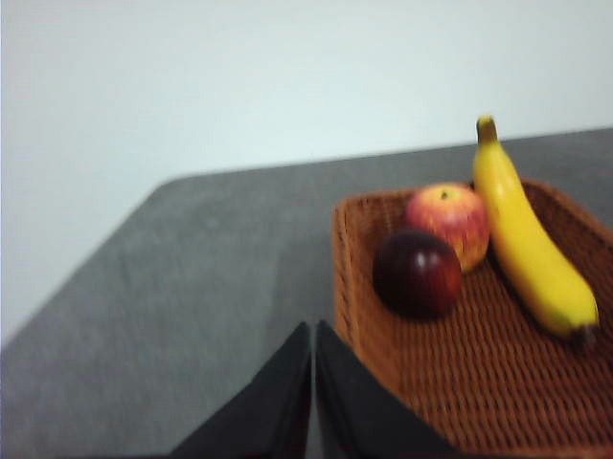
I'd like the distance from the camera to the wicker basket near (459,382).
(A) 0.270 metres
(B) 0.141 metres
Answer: (A)
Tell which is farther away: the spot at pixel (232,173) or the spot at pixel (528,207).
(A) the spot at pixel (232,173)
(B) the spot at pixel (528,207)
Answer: (A)
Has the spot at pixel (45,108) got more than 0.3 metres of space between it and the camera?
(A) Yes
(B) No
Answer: (A)
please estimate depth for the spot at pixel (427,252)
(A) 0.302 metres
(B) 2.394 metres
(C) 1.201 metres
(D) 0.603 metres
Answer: (A)
